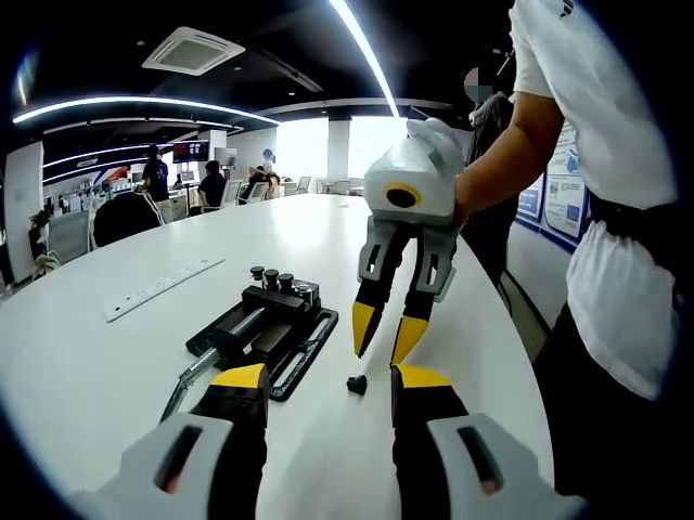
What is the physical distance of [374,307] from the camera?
19.7cm

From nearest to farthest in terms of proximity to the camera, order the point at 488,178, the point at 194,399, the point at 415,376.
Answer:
the point at 415,376 → the point at 194,399 → the point at 488,178

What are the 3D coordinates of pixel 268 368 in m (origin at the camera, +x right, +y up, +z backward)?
(-0.066, -0.098, -0.192)

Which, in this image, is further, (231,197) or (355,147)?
(355,147)

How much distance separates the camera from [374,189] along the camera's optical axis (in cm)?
16.5

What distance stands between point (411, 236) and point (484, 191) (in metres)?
0.121

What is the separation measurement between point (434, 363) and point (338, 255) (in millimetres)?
351

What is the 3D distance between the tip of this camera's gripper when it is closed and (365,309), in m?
0.087

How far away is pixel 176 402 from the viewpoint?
4.89 inches

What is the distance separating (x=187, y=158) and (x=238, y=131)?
12.842ft

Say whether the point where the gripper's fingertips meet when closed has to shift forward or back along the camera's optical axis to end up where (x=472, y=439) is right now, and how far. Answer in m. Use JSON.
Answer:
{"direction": "back", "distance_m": 0.071}

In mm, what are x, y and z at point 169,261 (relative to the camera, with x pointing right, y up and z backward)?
(-399, 7, -434)

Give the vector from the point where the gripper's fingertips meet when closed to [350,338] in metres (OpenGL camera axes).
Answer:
(0.010, -0.029, -0.147)

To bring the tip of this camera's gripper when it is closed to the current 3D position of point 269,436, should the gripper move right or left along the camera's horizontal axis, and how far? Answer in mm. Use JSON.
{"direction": "left", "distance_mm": 58}

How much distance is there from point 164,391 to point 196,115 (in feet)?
21.046

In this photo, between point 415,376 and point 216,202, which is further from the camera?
point 216,202

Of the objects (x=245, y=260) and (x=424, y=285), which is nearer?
(x=424, y=285)

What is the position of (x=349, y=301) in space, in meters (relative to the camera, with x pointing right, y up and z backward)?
(0.015, -0.056, -0.341)

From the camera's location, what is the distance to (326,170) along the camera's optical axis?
210.33 inches

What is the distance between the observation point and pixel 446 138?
0.139m

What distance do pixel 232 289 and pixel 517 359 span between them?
1.425 ft

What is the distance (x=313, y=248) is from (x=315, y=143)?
5614 millimetres

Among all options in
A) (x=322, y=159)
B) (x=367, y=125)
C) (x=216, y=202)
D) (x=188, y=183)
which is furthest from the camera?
(x=322, y=159)

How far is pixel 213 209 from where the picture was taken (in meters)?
2.521

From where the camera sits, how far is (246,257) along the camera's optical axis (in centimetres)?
48.5

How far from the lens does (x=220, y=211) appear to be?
3.476 feet

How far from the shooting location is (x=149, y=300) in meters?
0.283
